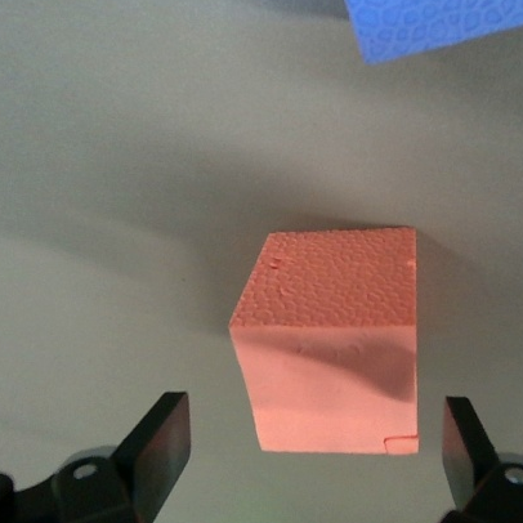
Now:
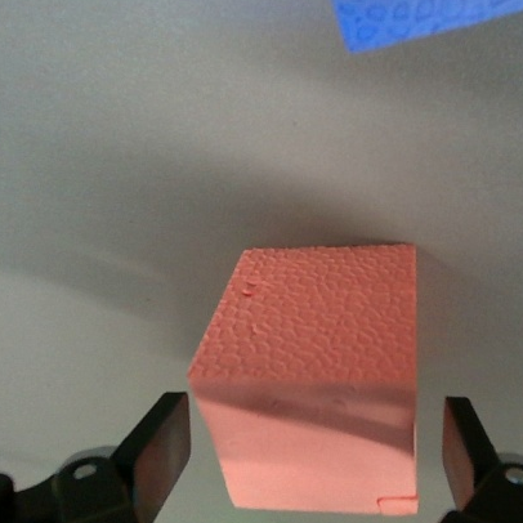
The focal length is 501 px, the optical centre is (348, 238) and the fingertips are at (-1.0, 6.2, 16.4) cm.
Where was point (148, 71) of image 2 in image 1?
[177, 75]
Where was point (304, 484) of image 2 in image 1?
[322, 427]
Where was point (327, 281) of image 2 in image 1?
[341, 256]
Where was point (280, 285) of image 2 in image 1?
[301, 259]
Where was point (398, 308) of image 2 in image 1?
[401, 275]
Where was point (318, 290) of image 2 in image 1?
[334, 263]
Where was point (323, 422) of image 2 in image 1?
[340, 366]
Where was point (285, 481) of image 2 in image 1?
[306, 423]
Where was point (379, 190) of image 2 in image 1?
[385, 180]
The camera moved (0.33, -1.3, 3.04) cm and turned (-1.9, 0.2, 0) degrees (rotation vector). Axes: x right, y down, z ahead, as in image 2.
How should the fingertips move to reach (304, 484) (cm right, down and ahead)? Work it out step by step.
Match in image 1: (322, 427)
Lens distortion: small
Corrected for the turn = (322, 427) rotated by (1.9, -0.2, 0) degrees = (321, 408)
Parallax in y = 408 - 484 = -76 px
Pixels from centre = 408 - 238 = 170 px
Depth = (focal length · move down - pixels from centre · move ahead) / parallax = (501 · (-1.3) - 170 · 3.04) / (-76) = (-651.3 - 516.8) / (-76) = -1168.1 / (-76) = 15.4 cm
Right of the camera = (x - centre x) · depth / focal length = (304 - 348) · 15.4 / 501 = -1.4 cm
Down from the camera = (y - centre y) · depth / focal length = (484 - 238) · 15.4 / 501 = 7.6 cm
Offset = (right, down, depth) - fingertips = (-1.4, 7.6, 15.4) - (-1.0, 6.2, 16.4) = (-0.4, 1.4, -1.0) cm
Is that point where the fingertips would close? maybe
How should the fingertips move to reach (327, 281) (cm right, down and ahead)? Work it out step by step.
Match in image 1: (341, 256)
Lens distortion: small
Corrected for the turn = (341, 256) rotated by (1.9, -0.2, 0) degrees = (339, 239)
Parallax in y = 239 - 281 = -42 px
Pixels from centre = 239 - 238 = 1 px
Depth = (focal length · move down - pixels from centre · move ahead) / parallax = (501 · (-1.3) - 1 · 3.04) / (-42) = (-651.3 - 3.04) / (-42) = -654.34 / (-42) = 15.6 cm
Right of the camera = (x - centre x) · depth / focal length = (327 - 348) · 15.6 / 501 = -0.7 cm
Down from the camera = (y - centre y) · depth / focal length = (281 - 238) · 15.6 / 501 = 1.3 cm
Offset = (right, down, depth) - fingertips = (-0.7, 1.3, 15.6) - (-1.0, 6.2, 16.4) = (0.3, -4.9, -0.8) cm
Is that point where the fingertips would close? no
